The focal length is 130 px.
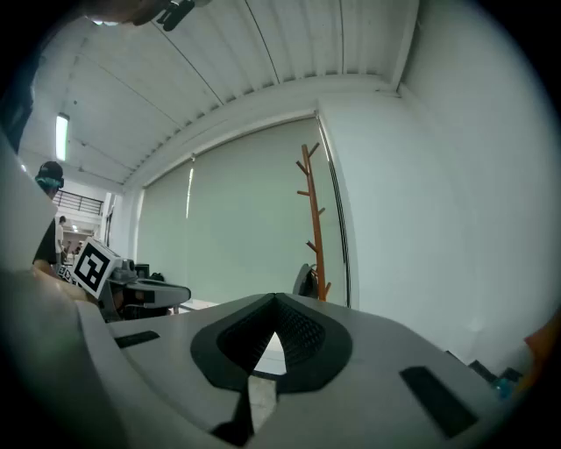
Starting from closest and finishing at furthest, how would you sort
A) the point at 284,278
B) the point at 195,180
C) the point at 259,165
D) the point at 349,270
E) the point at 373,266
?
the point at 373,266, the point at 349,270, the point at 284,278, the point at 259,165, the point at 195,180

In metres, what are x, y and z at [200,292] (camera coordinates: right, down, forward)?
(-0.990, 0.824, 1.396)

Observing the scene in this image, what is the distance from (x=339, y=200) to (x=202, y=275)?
167.2 centimetres

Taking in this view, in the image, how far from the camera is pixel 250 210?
4.231ft

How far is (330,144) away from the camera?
1012mm

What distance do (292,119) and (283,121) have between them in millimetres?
101

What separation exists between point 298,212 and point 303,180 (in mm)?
305

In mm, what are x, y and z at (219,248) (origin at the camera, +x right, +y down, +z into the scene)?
(-660, 247, 1358)

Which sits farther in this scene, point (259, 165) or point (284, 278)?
point (259, 165)

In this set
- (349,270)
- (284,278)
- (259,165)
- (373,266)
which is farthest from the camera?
(259,165)

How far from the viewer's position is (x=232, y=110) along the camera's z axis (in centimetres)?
136.9

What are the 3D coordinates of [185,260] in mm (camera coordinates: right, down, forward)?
(-1265, 455, 1520)

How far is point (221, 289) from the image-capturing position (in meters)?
1.303

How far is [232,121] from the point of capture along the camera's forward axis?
4.587 feet

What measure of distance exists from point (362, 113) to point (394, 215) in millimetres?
923

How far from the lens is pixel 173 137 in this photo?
166.7 cm

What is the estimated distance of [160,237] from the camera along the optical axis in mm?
1774

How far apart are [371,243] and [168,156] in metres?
3.066

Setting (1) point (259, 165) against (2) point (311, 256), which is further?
(1) point (259, 165)

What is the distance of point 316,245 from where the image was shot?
58.5 cm

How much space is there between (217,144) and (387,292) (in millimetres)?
2324

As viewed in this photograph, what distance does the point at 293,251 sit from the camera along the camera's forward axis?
112.2cm
